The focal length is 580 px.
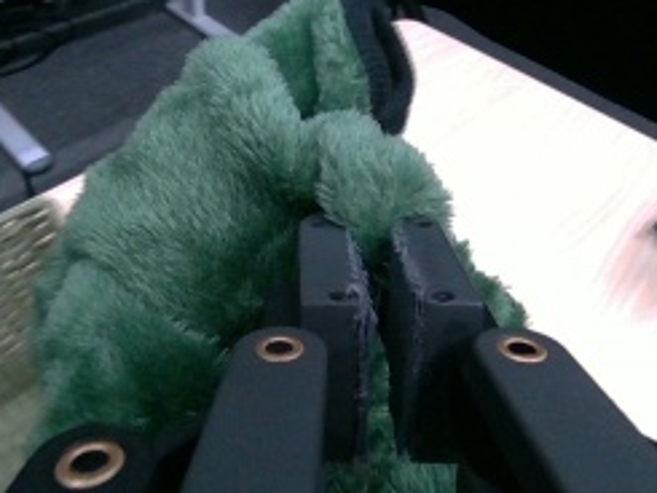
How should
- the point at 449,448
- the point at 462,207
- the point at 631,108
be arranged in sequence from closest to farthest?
the point at 449,448
the point at 462,207
the point at 631,108

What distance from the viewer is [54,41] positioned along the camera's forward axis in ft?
5.955

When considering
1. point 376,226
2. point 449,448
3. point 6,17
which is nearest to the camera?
point 449,448

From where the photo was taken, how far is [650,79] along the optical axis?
4.111 feet

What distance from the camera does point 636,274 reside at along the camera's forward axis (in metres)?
0.497

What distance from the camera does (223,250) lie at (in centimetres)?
11.6

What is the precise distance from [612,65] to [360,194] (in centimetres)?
141.8

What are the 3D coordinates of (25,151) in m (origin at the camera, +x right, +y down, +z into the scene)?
(-0.758, -0.239, 1.422)

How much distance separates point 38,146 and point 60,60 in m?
0.460

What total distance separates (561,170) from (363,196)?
526 mm

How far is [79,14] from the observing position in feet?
6.348

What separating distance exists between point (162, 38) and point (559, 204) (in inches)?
65.68

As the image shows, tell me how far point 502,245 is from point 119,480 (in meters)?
0.480

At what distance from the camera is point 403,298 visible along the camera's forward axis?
89 millimetres

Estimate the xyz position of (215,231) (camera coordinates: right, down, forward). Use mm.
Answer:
(-22, -3, 115)

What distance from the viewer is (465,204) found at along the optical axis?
1.747ft

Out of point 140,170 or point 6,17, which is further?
point 6,17

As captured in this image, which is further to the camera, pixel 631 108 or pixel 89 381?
pixel 631 108

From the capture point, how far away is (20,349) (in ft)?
1.280

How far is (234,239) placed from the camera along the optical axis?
0.117 meters

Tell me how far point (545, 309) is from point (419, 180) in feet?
1.274

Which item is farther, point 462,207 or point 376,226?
point 462,207

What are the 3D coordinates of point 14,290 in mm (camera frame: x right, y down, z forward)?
(-196, 27, 358)
